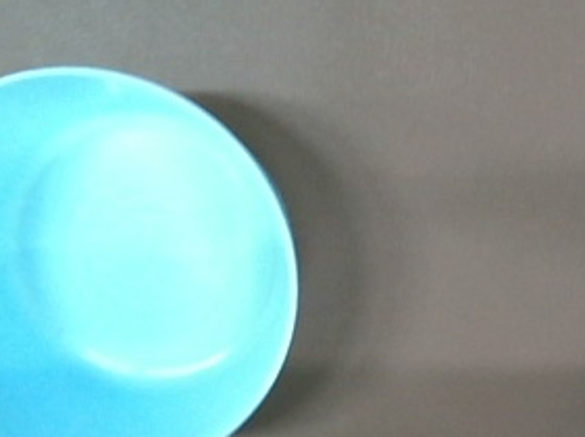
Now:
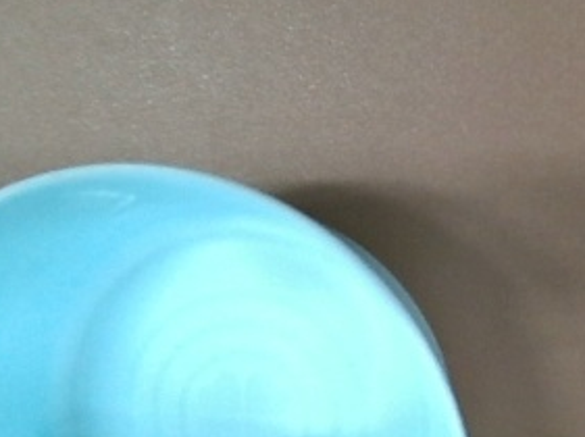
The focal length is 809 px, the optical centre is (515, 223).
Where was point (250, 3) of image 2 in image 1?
out of view
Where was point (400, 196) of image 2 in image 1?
[256, 112]
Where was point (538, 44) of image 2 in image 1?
[348, 12]
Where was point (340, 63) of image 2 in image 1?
[213, 20]
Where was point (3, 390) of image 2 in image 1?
out of view
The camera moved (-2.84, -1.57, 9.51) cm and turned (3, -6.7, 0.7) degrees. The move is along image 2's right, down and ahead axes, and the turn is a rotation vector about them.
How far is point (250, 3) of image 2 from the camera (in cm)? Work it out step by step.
In image 1: out of view, so can't triangulate
Estimated depth ≈ 17.6 cm
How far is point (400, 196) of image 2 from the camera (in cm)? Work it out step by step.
In image 1: (256, 112)
Lens distortion: small
Corrected for the turn = (256, 112) rotated by (-3, 6.7, -0.7) degrees = (357, 160)
Shift in x = 357 - 400 = -43 px
Pixels from centre = 357 - 515 = -158 px
Depth = (focal length * move right - pixels from centre * move ahead) / shift = (809 * (-2.84) - (-158) * 9.51) / (-43) = (-2297.56 - (-1502.58)) / (-43) = -794.98 / (-43) = 18.5 cm
